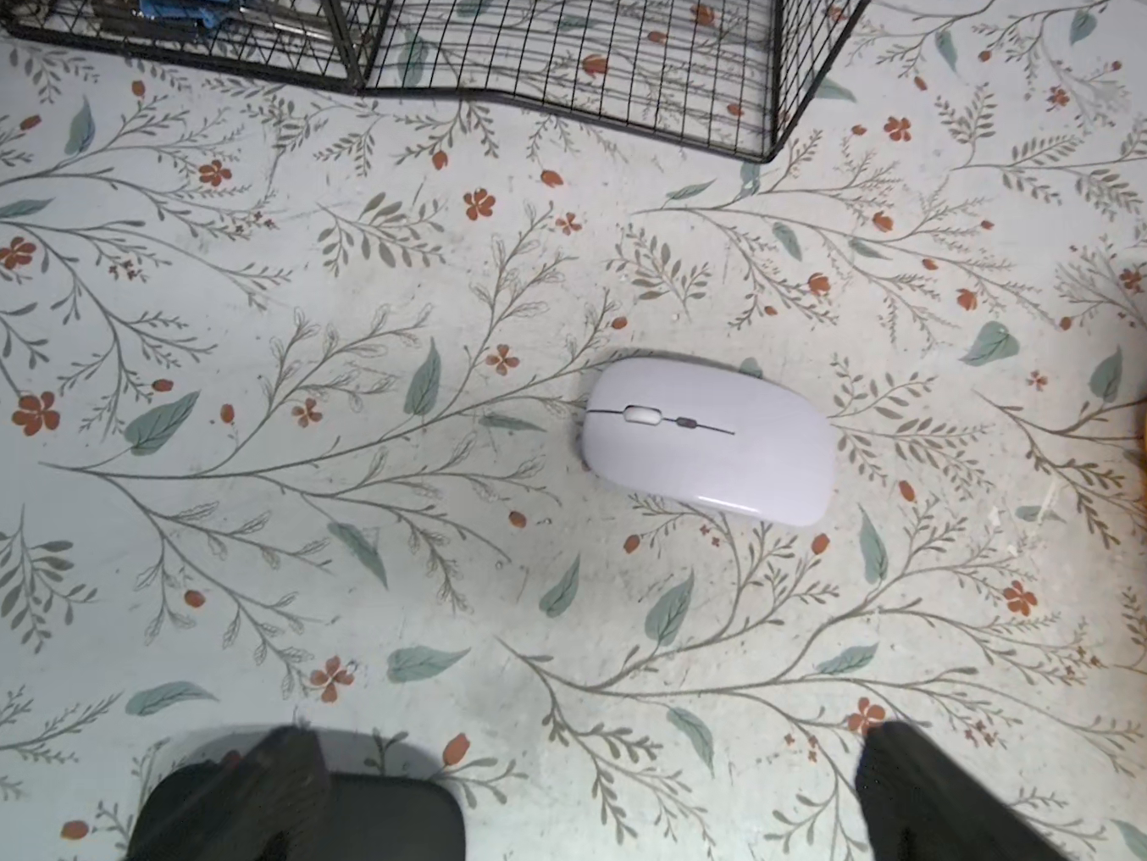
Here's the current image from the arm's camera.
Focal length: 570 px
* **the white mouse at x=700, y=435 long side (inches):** 4
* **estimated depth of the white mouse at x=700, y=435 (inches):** 9
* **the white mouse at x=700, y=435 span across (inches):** 2
